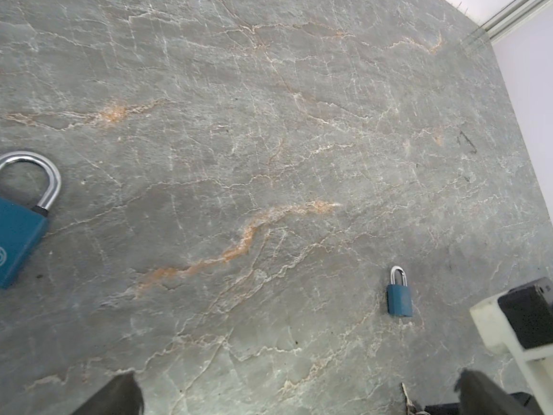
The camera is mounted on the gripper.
Operator: Does dragging the silver shackle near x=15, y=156 leftward take it away from the middle of the image?
A) yes
B) no
Robot: A
Operator: Is the gripper's horizontal pixel coordinate larger or smaller than the silver shackle's, when x is measured from the right edge of the camera image?
A) larger
B) smaller
Robot: B
